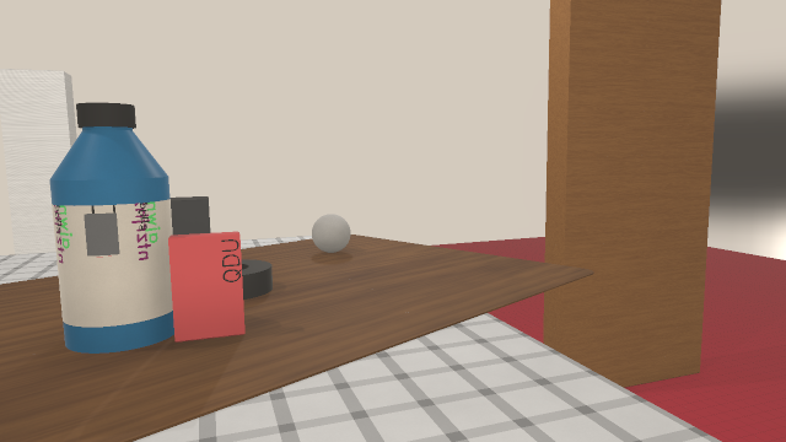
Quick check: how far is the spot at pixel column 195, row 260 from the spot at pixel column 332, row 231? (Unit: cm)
Approximately 26.5 cm.
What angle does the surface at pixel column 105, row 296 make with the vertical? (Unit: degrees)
Approximately 0°.
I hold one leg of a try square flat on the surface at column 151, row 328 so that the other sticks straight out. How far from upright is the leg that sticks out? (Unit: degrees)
Approximately 90°.
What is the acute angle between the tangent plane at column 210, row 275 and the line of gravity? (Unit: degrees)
Approximately 0°.
